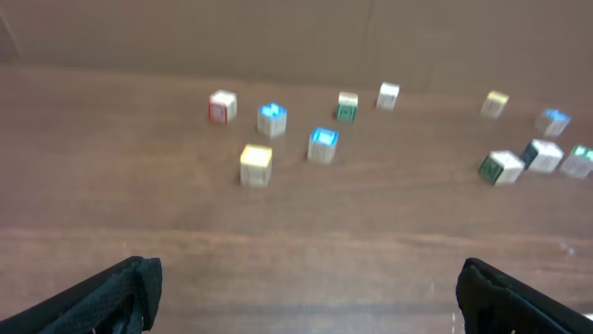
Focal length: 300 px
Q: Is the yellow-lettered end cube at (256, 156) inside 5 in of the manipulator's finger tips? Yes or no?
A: No
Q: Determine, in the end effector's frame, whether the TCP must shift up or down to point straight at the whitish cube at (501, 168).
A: Down
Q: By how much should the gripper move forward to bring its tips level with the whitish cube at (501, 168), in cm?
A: 25.9 cm
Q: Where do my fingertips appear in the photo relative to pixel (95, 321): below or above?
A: Above
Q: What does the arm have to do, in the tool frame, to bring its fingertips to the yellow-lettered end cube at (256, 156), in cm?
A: Left: 4.4 cm; down: 6.1 cm; forward: 22.8 cm
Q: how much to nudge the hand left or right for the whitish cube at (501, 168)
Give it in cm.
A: Right: 25.1 cm
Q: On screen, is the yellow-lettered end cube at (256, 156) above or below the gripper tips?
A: Above
